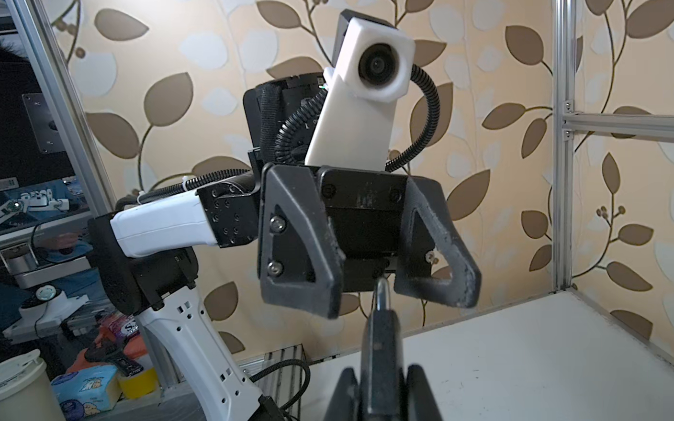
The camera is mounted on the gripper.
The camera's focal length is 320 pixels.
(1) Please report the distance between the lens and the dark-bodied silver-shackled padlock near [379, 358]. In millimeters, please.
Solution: 88 mm
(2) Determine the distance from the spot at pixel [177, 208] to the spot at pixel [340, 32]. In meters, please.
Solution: 0.255 m
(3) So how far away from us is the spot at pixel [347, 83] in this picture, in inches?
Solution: 6.6 in
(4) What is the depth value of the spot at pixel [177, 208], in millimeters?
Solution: 351 mm
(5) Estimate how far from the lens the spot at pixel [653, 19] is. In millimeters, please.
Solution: 483 mm
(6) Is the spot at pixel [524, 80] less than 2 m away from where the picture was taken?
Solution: Yep
